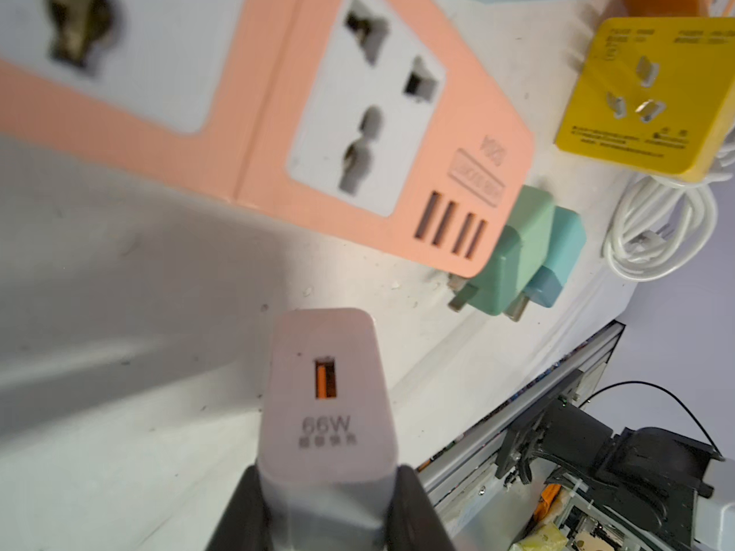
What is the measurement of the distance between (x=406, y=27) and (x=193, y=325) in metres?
0.09

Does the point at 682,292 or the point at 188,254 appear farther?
the point at 682,292

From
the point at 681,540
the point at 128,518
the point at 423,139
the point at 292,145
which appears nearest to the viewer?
the point at 292,145

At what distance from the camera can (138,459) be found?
4.23 inches

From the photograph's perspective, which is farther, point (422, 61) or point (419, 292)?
point (419, 292)

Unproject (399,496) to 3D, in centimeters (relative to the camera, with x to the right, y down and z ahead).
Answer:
(0.6, 4.3, 8.2)

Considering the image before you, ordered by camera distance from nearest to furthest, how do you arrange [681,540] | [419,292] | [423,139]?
1. [423,139]
2. [419,292]
3. [681,540]

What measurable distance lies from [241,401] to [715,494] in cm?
41.9

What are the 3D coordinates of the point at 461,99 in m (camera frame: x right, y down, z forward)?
(0.023, -0.041, 0.098)

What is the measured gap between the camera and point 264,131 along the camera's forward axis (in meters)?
0.06

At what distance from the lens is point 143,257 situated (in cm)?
8.7

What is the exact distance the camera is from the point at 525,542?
80.4 cm

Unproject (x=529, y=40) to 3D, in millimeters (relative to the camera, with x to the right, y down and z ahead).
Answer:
(66, -91, 164)

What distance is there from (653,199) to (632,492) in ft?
0.82

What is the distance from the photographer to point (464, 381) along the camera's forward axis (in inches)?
10.46

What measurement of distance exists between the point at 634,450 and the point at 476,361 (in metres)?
0.24

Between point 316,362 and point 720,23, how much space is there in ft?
0.69

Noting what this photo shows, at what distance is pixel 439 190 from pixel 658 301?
716mm

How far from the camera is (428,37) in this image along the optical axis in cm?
8.2

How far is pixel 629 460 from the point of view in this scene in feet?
1.25

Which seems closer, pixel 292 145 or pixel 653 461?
pixel 292 145

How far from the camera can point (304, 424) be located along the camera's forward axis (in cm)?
7.9

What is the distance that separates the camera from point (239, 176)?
6.3cm
